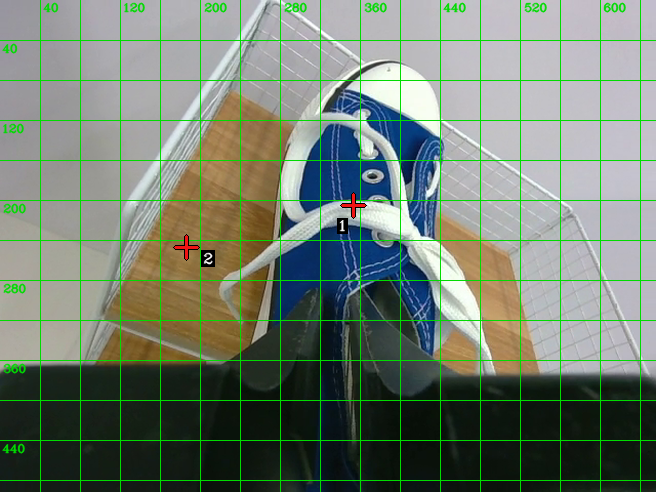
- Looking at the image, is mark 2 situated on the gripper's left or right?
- left
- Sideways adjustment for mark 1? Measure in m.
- right by 0.007 m
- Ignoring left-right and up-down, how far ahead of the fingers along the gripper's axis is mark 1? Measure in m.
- 0.026 m
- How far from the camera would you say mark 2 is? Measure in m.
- 0.195 m
